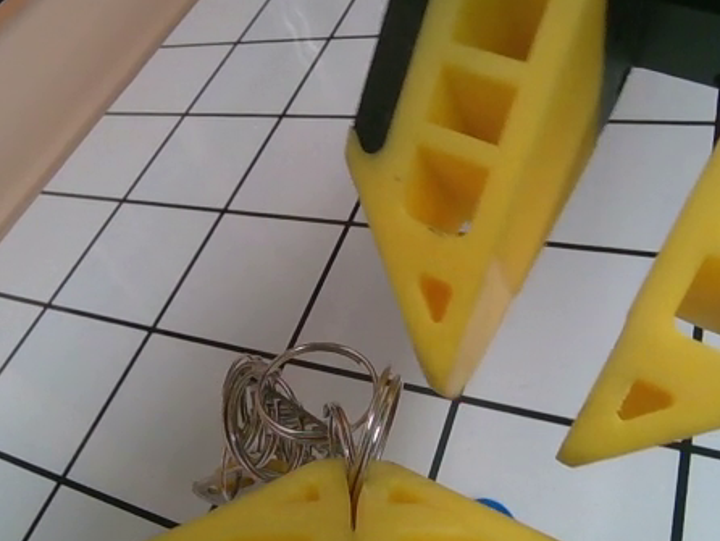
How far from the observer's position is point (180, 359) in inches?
14.91

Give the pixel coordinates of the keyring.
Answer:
(310,412)

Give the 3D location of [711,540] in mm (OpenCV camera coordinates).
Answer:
(134, 103, 246)

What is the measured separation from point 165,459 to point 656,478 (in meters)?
0.24

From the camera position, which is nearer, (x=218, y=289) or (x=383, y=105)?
(x=383, y=105)

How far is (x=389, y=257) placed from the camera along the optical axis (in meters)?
0.09

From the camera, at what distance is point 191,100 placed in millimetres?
553

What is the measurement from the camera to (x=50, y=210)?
514 millimetres

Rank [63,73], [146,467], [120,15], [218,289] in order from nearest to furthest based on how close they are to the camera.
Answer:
1. [146,467]
2. [218,289]
3. [63,73]
4. [120,15]

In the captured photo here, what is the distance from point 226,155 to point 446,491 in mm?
437

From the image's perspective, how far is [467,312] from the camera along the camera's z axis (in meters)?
0.09

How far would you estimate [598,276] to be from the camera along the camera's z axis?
33.0 cm

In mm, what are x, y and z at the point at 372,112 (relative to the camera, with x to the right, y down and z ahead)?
(2, -22, 90)

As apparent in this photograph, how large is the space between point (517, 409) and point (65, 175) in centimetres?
43.1

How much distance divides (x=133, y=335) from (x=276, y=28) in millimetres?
330

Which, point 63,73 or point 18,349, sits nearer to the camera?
point 18,349

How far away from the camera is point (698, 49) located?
115 millimetres

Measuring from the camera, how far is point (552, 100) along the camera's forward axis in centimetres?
8.1
